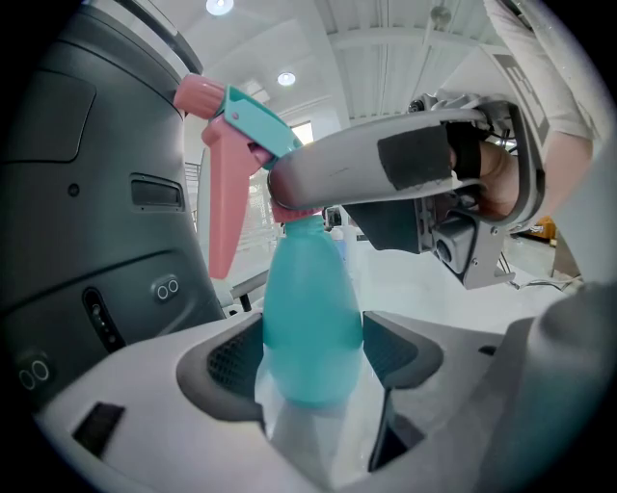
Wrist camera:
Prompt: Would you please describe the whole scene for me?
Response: A teal spray bottle with a pink and teal spray head stands between the dark pads of a gripper, in a bright indoor space with white ceilings and round lights. A large dark grey piece of equipment is on the left, and another gripper-like device reaches in from the right near the bottle's neck, with a person's hand and arm behind it.

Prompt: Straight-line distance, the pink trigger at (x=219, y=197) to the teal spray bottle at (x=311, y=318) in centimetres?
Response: 6.9 cm

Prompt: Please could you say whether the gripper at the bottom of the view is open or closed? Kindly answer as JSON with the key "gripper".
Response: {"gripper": "closed around an object"}

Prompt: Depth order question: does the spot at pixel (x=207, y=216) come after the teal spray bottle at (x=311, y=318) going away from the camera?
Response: yep

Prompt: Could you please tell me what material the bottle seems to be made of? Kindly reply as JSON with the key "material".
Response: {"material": "plastic"}

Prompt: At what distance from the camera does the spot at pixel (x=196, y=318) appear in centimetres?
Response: 22.7 cm

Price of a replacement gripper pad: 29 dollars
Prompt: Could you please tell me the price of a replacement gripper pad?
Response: A replacement gripper pad costs 29 dollars.

